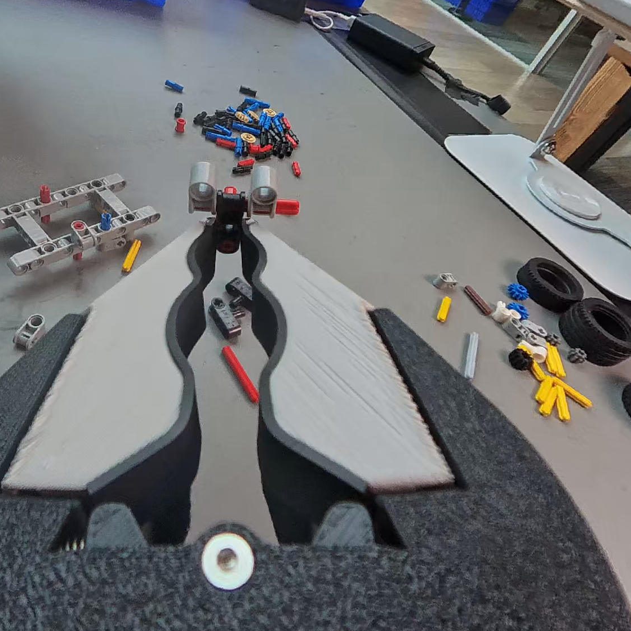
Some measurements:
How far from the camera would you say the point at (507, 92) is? Around 3172 mm
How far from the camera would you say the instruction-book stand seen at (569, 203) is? Around 481 mm
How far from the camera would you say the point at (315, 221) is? Around 325 mm
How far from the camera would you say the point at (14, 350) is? Around 181 mm
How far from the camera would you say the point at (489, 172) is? Around 480 mm
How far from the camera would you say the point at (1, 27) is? Around 316 mm
